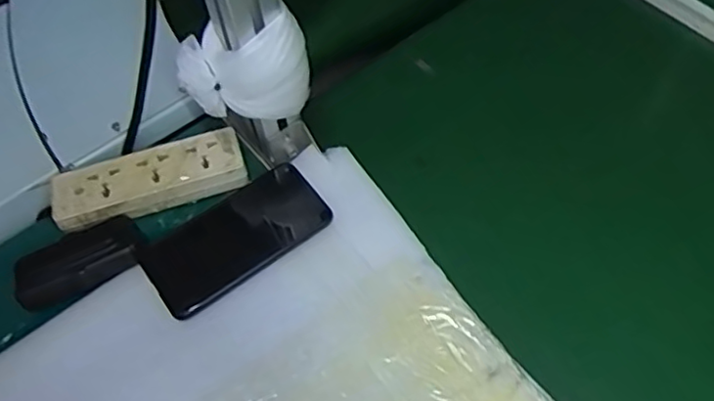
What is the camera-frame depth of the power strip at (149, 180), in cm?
59.2
